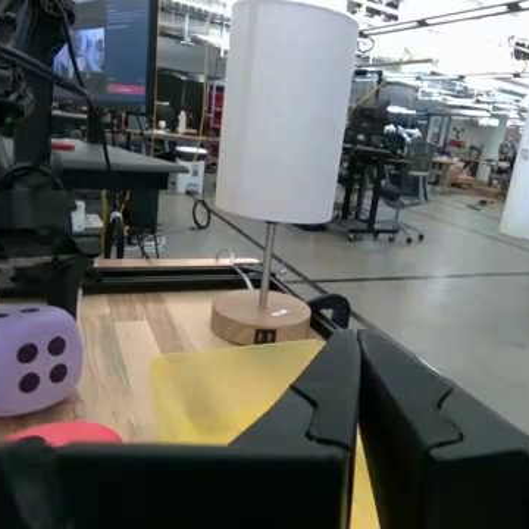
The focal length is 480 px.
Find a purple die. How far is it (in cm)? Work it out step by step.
Position in the image: (24, 373)
Endpoints: (16, 306), (16, 415)
Size in the image = 415 - 306 = 109 px
True size ≈ 9.4 cm
Distance from the camera = focal length · true size / size in the image = 480 · 9.4 / 109 = 41.4 cm
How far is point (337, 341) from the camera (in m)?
0.098
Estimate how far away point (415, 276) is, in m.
4.070
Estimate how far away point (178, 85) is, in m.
4.917
